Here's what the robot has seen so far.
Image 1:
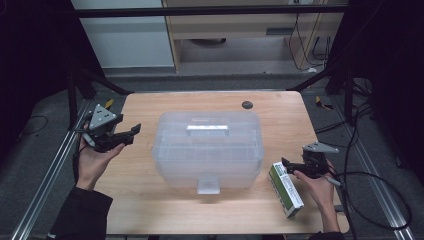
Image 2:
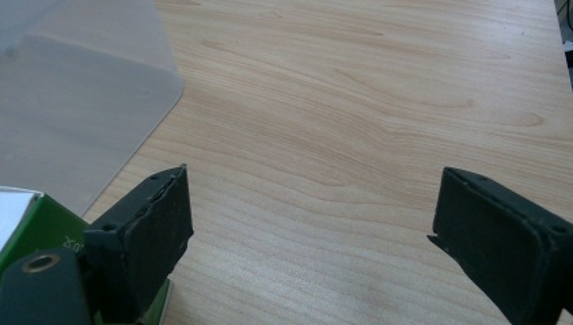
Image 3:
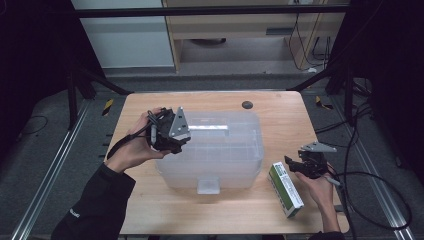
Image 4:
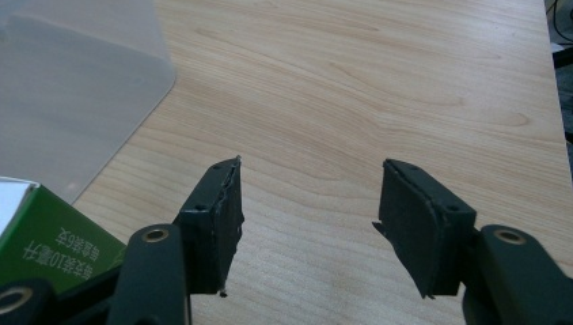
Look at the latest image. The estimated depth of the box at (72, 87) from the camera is 13.9 centimetres.
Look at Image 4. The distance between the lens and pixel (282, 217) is 15.8 centimetres.
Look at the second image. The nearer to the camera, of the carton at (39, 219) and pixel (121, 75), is the carton at (39, 219).
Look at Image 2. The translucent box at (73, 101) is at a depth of 14.0 centimetres.
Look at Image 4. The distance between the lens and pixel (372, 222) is 15.6 centimetres.
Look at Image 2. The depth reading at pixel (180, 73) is 22.8 centimetres.
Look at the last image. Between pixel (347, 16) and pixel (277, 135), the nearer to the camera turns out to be pixel (277, 135).
